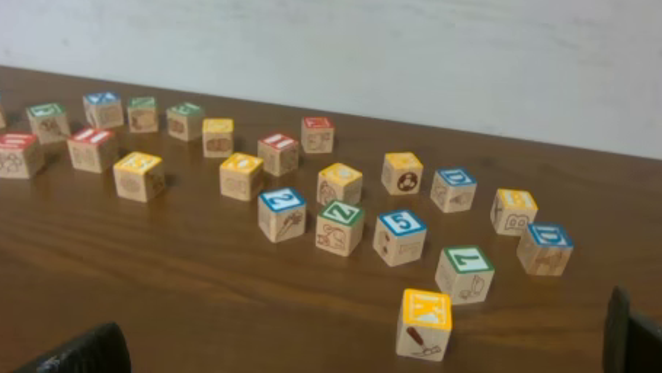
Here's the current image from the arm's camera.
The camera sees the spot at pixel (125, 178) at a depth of 40.9cm.
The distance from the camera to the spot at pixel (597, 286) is 36.3cm.
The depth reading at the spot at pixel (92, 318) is 30.8cm.
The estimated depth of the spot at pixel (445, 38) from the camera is 55.7cm.
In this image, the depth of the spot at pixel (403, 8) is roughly 54.8cm.
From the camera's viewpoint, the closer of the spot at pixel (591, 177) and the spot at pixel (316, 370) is the spot at pixel (316, 370).
